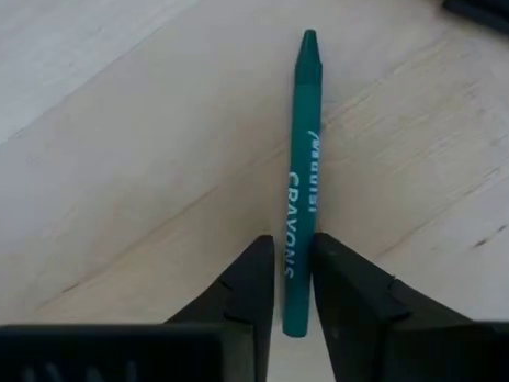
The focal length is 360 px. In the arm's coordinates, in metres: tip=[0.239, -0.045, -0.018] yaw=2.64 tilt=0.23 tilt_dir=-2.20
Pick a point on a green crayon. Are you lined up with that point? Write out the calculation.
Green crayon: pixel (297, 177)
Where the gripper would land: (289, 252)
Error right in the image ≈ 0.000 m
Error up in the image ≈ 0.024 m
Image right, in the arm's axes = (cos(yaw), sin(yaw)) = (cos(2.64), sin(2.64)) = (-0.877, 0.481)
Image up, in the arm's axes = (-sin(yaw), cos(yaw)) = (-0.481, -0.877)
Move = error right × image right + error up × image up = 0.000 × (-0.877, 0.481) + 0.024 × (-0.481, -0.877) = (-0.012, -0.021) m
Goal = tip + move = (0.239, -0.045) + (-0.012, -0.021) = (0.227, -0.066) m
Distance to move = √((-0.012)² + (-0.021)²) = 0.024 m
Lined up (within 0.02 m)? 0.024 ≥ 0.02, so no
